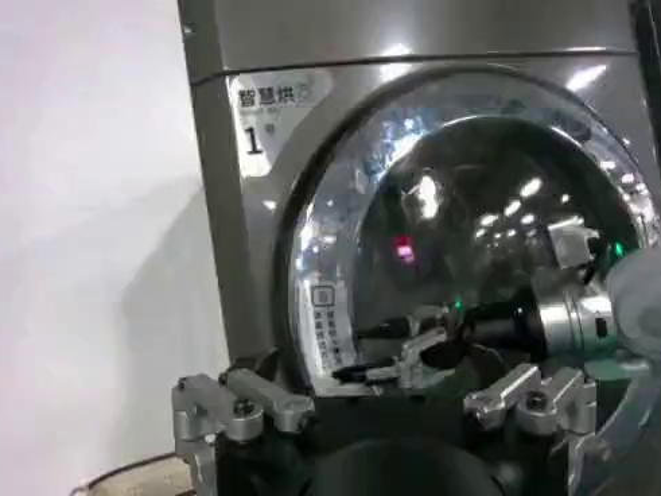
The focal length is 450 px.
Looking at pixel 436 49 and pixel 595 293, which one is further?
pixel 436 49

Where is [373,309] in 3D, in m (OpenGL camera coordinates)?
(0.052, -0.074, -0.532)

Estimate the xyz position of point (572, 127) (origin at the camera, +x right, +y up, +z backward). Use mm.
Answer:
(324, 161, -574)

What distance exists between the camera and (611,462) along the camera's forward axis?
51.8 cm

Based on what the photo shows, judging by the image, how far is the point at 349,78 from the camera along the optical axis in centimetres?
54.0

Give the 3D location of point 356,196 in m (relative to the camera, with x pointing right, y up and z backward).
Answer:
(0.029, 0.058, -0.497)

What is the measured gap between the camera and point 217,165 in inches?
20.71

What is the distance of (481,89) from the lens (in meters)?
0.549

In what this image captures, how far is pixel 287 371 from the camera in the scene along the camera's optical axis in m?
0.485

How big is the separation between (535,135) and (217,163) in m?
0.404

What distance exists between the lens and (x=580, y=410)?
154 millimetres

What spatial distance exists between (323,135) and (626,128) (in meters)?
0.467

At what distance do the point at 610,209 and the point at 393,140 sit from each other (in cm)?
32.8

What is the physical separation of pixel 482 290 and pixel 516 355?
0.587 feet

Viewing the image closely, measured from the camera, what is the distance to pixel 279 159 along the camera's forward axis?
0.518m

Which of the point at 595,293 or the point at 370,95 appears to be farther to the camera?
the point at 370,95

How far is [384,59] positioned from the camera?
21.85 inches

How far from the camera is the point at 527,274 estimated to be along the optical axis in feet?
1.887

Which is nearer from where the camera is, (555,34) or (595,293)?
(595,293)

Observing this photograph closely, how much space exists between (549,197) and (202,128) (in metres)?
0.460

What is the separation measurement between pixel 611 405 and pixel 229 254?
503mm
